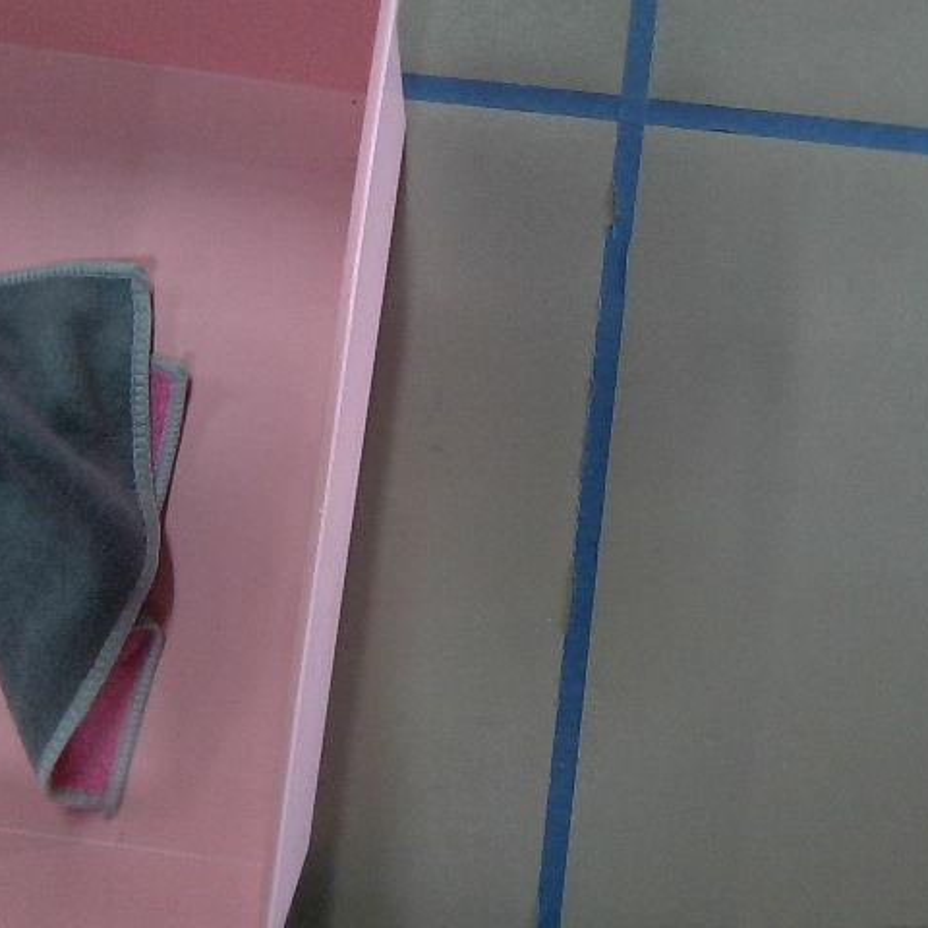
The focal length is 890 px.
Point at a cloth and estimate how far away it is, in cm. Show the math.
Pixel: (41, 410)
Edges: (44, 267), (44, 787)
Size in the image = 787 - 267 = 520 px
True size ≈ 19.5 cm
Distance from the camera = focal length × true size / size in the image = 890 × 19.5 / 520 = 33.4 cm
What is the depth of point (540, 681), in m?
0.355
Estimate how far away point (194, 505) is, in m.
0.351
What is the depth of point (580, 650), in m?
0.355
